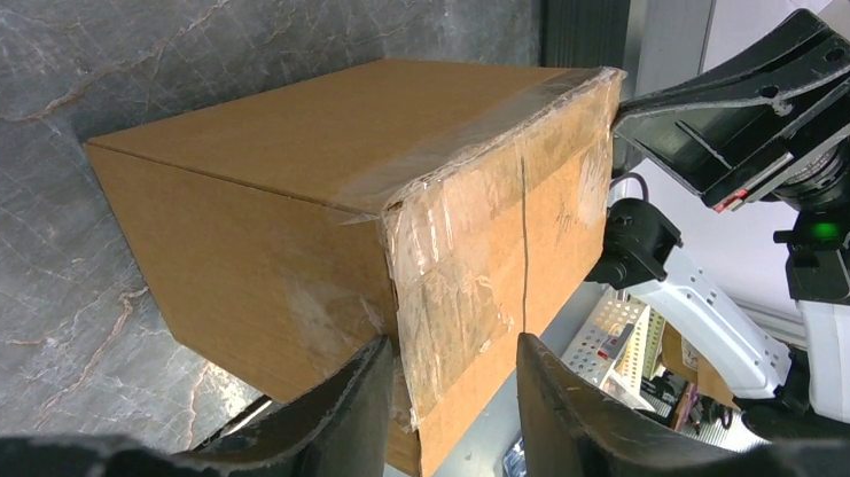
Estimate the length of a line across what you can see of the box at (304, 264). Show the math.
Physical size ~ 22.2 cm
Edges: (137, 258), (582, 276)
Apparent size = sqrt((582 - 137)**2 + (276 - 258)**2) = 445 px
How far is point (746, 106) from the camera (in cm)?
26.9
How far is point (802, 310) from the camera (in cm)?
42.2
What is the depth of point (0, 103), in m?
0.186
